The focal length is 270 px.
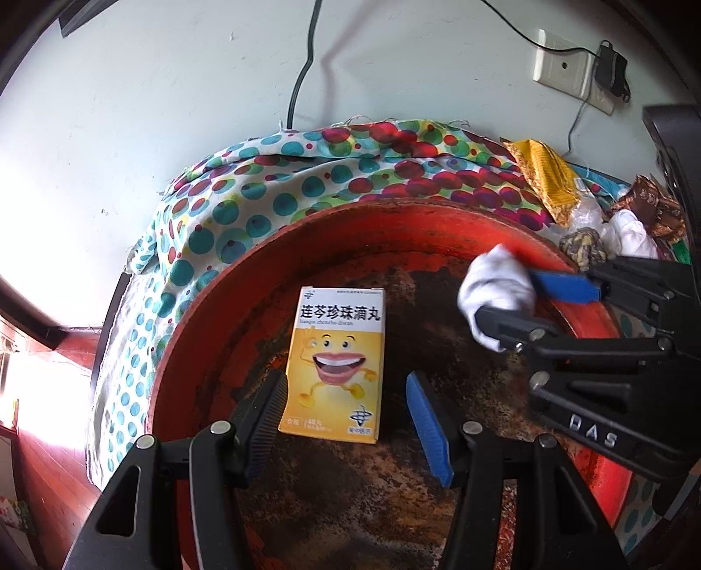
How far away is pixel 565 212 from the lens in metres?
0.201

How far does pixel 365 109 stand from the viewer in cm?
26.8

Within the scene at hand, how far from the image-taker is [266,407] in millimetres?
90

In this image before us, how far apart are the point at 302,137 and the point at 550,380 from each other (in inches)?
11.78

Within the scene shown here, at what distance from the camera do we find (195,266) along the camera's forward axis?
0.216 meters

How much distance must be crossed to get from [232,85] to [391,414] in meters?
0.372

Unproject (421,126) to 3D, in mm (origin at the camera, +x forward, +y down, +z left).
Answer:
(248, -197, -85)

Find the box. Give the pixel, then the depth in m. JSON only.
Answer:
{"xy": [335, 360], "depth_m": 0.140}

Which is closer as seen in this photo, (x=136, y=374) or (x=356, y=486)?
(x=356, y=486)

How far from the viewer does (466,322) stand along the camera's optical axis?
0.574 feet

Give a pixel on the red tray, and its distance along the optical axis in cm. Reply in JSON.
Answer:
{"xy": [438, 215], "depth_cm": 18.7}

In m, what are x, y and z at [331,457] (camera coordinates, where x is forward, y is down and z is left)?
(0.142, 0.093, 0.008)

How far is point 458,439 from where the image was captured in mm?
72

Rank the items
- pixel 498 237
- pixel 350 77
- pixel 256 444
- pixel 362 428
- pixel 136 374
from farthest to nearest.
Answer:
pixel 136 374 → pixel 350 77 → pixel 498 237 → pixel 362 428 → pixel 256 444

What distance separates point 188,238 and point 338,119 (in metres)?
0.228

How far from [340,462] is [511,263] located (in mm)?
164

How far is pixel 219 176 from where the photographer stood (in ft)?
0.814

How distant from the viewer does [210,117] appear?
255 mm

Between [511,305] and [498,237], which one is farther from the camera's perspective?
[498,237]
